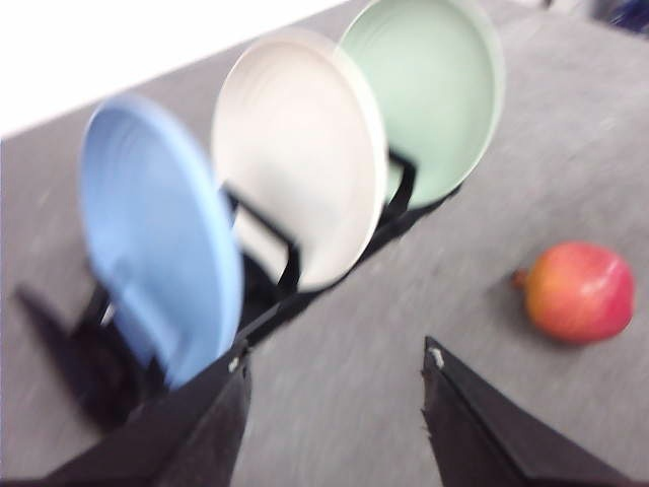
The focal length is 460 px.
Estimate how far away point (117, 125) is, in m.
0.336
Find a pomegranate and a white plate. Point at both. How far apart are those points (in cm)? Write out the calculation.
Pomegranate: pixel (578, 286), depth ≈ 35.0 cm
White plate: pixel (298, 136), depth ≈ 40.3 cm
Offset across the image ≈ 25.0 cm
Depth offset = 40.3 - 35.0 = 5.3 cm
Straight-line distance = √(offset across the image² + depth offset²) = √(25.0² + 5.3²) = 25.6 cm
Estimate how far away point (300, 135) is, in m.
0.401
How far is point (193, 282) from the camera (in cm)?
34.3
